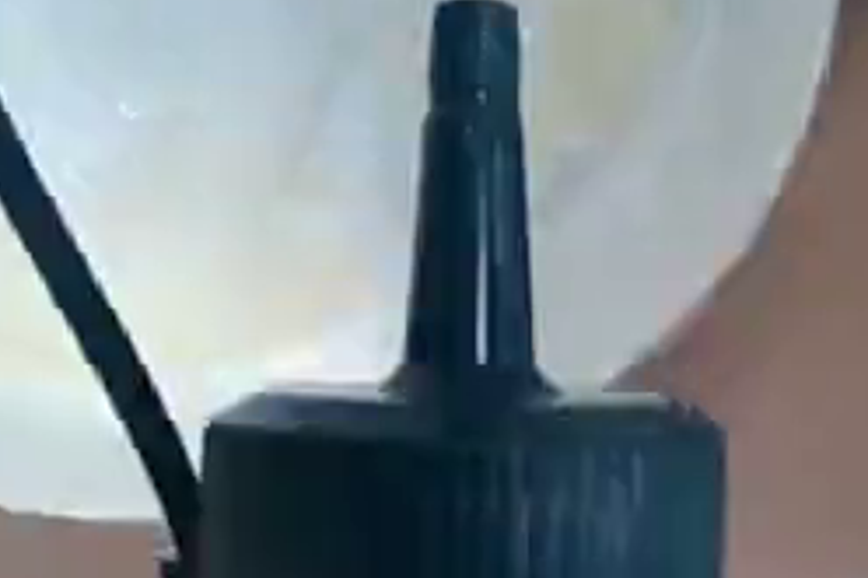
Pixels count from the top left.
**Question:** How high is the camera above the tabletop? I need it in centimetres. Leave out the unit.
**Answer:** 17.9

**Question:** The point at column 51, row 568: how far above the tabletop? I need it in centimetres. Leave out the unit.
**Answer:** 0.0

